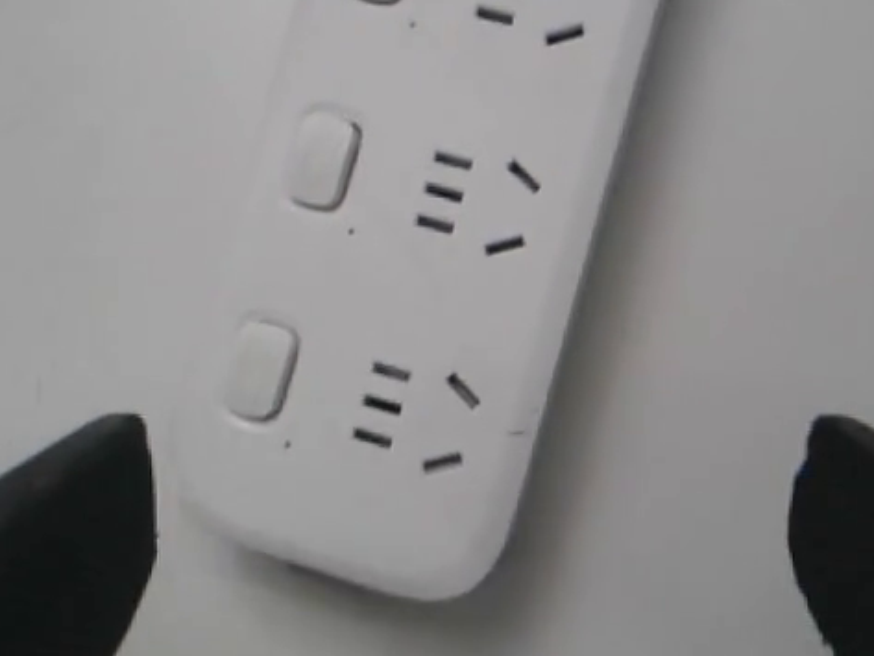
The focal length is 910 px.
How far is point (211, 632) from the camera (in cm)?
19.9
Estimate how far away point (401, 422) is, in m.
0.17
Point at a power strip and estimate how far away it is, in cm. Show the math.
Position in the image: (420, 206)
Opposite edges: (262, 154), (588, 247)
Size in the image = sqrt((588 - 262)**2 + (247 - 154)**2) = 339 px
Real size ~ 6.6 cm
Distance from the camera = focal length * real size / size in the image = 910 * 6.6 / 339 = 17.7 cm
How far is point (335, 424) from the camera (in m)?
0.17
